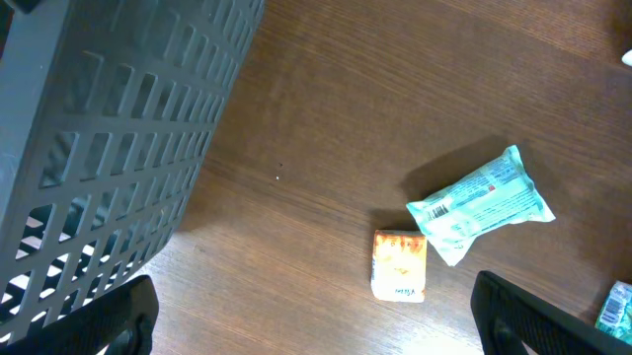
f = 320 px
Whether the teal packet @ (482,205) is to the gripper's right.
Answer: yep
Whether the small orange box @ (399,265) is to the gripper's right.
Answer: yep
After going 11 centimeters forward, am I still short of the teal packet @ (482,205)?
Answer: yep
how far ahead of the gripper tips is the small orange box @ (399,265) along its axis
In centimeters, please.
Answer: The small orange box @ (399,265) is 19.8 centimeters ahead.
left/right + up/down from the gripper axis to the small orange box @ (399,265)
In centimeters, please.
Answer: The in-plane displacement from the gripper axis to the small orange box @ (399,265) amounts to 8.9 centimeters to the right and 16.4 centimeters down.
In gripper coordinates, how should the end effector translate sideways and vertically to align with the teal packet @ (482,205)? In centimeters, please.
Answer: In the gripper's own frame, pointing the fingers straight at the teal packet @ (482,205) calls for a shift of 16.4 centimeters to the right and 9.1 centimeters down.
